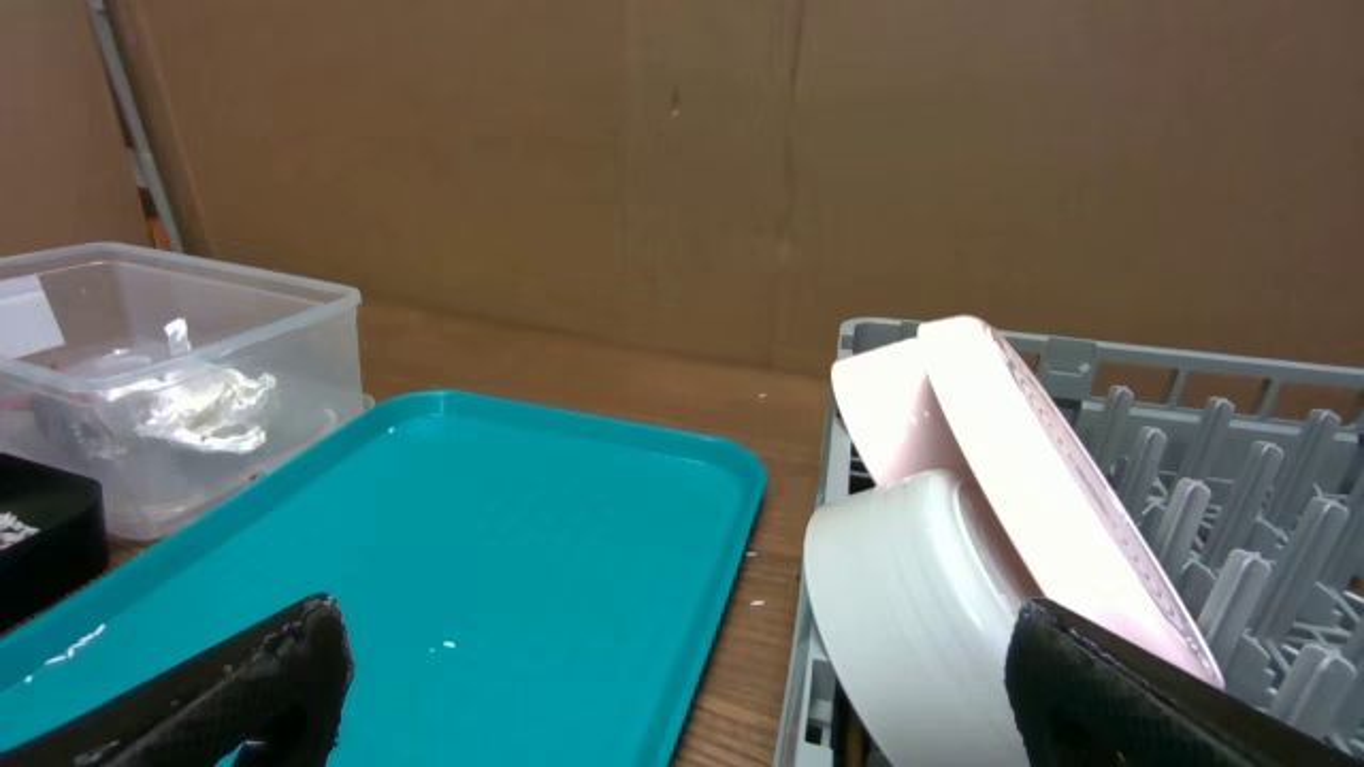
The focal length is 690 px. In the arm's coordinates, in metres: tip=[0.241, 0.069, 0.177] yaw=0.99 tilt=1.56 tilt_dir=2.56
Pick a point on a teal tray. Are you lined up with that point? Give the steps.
Teal tray: pixel (518, 533)
Where the gripper would land, going straight down: below the image
Offset right in the image ≈ -0.089 m
Offset up in the image ≈ 0.260 m
Image right, in the arm's axes = (cos(yaw), sin(yaw)) = (cos(0.99), sin(0.99)) = (0.549, 0.836)
Image up, in the arm's axes = (-sin(yaw), cos(yaw)) = (-0.836, 0.549)
Move = offset right × image right + offset up × image up = -0.089 × (0.549, 0.836) + 0.260 × (-0.836, 0.549) = (-0.266, 0.068) m
New position = tip + move = (0.241, 0.069) + (-0.266, 0.068) = (-0.025, 0.137) m
Distance to move = √((-0.266)² + 0.068²) = 0.275 m
Lined up (within 0.02 m)? 0.275 ≥ 0.02, so no
